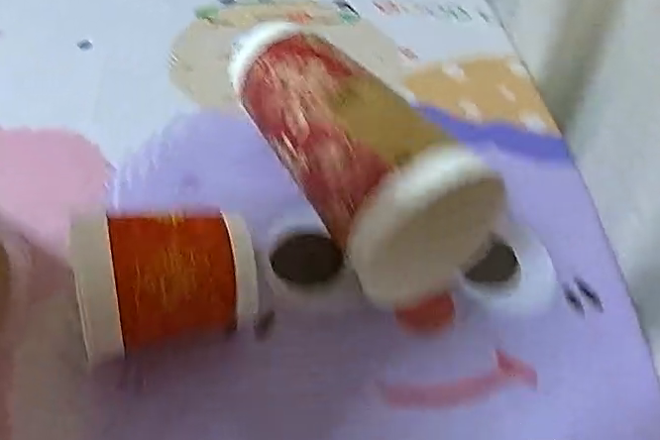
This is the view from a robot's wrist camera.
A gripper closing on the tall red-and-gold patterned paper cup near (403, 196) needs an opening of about 7.6 cm.
